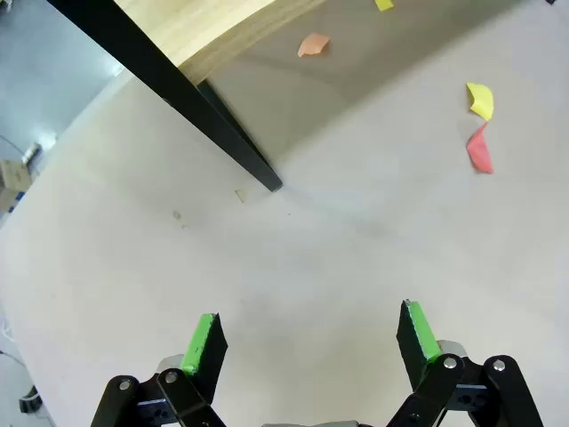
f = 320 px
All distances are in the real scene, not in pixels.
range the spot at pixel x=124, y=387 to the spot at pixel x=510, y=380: 12.3 cm
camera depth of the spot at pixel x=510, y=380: 7.5 cm
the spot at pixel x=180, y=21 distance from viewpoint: 9.7 cm
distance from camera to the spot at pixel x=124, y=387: 8.6 cm
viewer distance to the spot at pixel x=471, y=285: 21.5 cm
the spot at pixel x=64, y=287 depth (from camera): 27.7 cm
